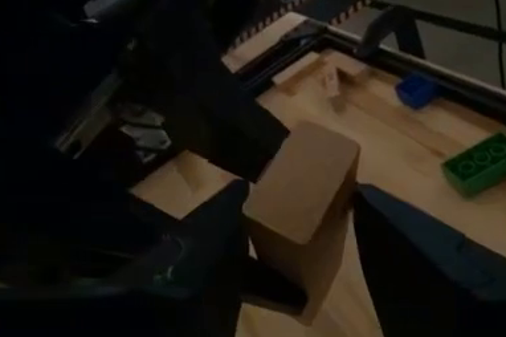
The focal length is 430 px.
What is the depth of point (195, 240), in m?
0.073
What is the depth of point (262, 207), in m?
0.090
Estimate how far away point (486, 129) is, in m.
0.426
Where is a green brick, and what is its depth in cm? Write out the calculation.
Location: (482, 163)
Edge pixels: (473, 144), (496, 185)
Apparent size = sqrt((496 - 473)^2 + (185 - 144)^2) = 47 px
Actual size ≈ 4.0 cm
Depth = focal length * actual size / apparent size = 430 * 4.0 / 47 = 36.6 cm
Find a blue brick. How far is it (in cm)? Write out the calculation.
Location: (415, 90)
Edge pixels: (404, 78), (428, 102)
Apparent size = sqrt((428 - 404)^2 + (102 - 78)^2) = 34 px
Actual size ≈ 4.0 cm
Depth = focal length * actual size / apparent size = 430 * 4.0 / 34 = 50.6 cm
